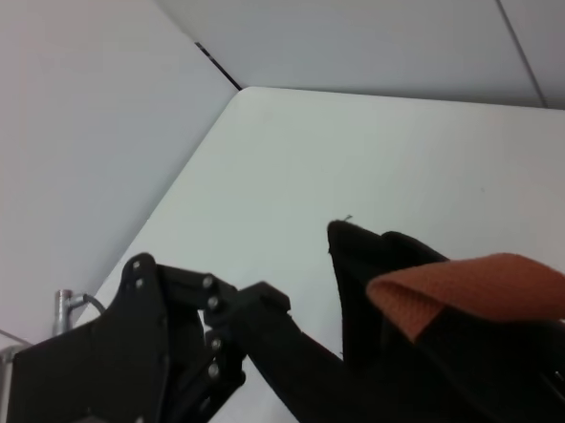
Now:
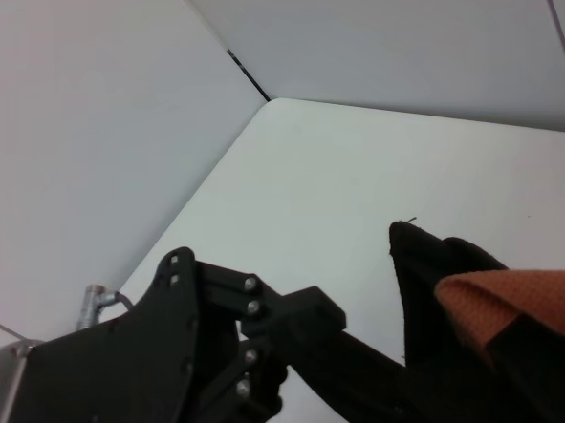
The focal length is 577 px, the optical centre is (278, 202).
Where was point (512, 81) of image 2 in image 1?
[467, 60]
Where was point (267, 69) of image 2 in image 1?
[235, 59]
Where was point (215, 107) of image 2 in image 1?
[187, 99]
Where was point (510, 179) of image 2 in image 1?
[468, 156]
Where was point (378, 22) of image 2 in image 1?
[335, 9]
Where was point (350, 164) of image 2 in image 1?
[319, 150]
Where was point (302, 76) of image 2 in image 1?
[270, 65]
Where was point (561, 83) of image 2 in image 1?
[513, 60]
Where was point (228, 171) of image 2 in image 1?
[204, 162]
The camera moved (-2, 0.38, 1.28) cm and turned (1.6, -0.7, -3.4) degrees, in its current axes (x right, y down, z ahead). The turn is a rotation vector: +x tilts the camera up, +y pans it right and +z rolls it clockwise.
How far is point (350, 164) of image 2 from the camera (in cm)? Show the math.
Match in image 1: (319, 150)
Lens distortion: small
Corrected for the turn = (319, 150) rotated by (-1.6, 0.7, 3.4) degrees = (329, 169)
Disparity in x = 329 - 350 = -21 px
Pixels from centre = 329 - 278 = 51 px
Depth = (focal length * move right - pixels from centre * move ahead) / disparity = (577 * (-2) - 51 * 1.28) / (-21) = (-1154 - 65.28) / (-21) = -1219.28 / (-21) = 58.1 cm
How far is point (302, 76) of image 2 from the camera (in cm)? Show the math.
Match in image 1: (270, 65)
Lens distortion: small
Corrected for the turn = (270, 65) rotated by (-1.6, 0.7, 3.4) degrees = (285, 82)
Disparity in x = 285 - 302 = -17 px
Pixels from centre = 285 - 278 = 7 px
Depth = (focal length * move right - pixels from centre * move ahead) / disparity = (577 * (-2) - 7 * 1.28) / (-17) = (-1154 - 8.96) / (-17) = -1162.96 / (-17) = 68.4 cm
